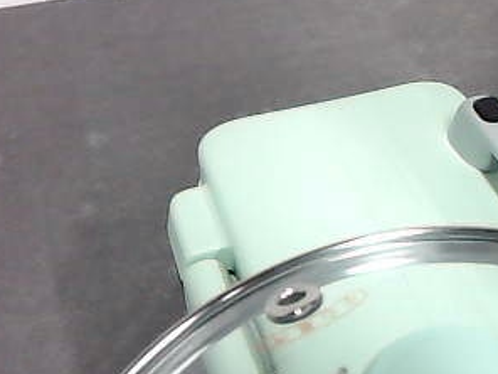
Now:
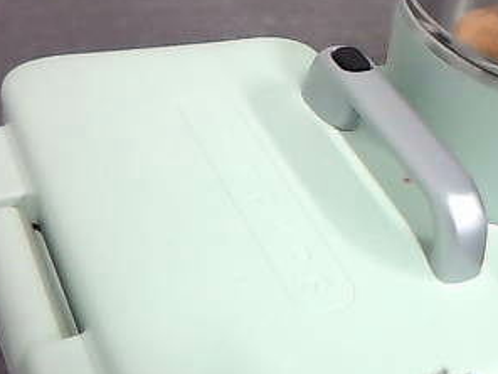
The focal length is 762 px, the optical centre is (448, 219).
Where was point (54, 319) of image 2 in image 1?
[254, 362]
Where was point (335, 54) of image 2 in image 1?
[477, 106]
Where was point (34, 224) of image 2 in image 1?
[230, 271]
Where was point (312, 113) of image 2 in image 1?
[457, 156]
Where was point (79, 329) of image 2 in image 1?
[274, 371]
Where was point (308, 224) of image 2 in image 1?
[456, 268]
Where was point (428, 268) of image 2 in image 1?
out of view
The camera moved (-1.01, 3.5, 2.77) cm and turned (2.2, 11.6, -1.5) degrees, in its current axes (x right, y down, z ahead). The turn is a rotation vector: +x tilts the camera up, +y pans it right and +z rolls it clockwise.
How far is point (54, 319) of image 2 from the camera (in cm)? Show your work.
Match in image 1: (254, 362)
Lens distortion: small
Corrected for the turn = (254, 362) rotated by (-2.2, -11.6, 1.5) degrees = (71, 397)
Shift in y = 397 − 319 = 78 px
Pixels from centre = 397 − 219 = 178 px
Depth = (focal length × move down − pixels from centre × move ahead) ÷ shift = (762 × 3.5 − 178 × 2.77) ÷ 78 = (2667 − 493.06) ÷ 78 = 2173.94 ÷ 78 = 27.9 cm
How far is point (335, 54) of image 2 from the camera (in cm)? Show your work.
Match in image 1: (477, 106)
Lens distortion: small
Corrected for the turn = (477, 106) rotated by (-2.2, -11.6, 1.5) degrees = (324, 133)
Shift in y = 133 − 54 = 79 px
Pixels from centre = 133 − 219 = -86 px
Depth = (focal length × move down − pixels from centre × move ahead) ÷ shift = (762 × 3.5 − (-86) × 2.77) ÷ 79 = (2667 − (-238.22)) ÷ 79 = 2905.22 ÷ 79 = 36.8 cm
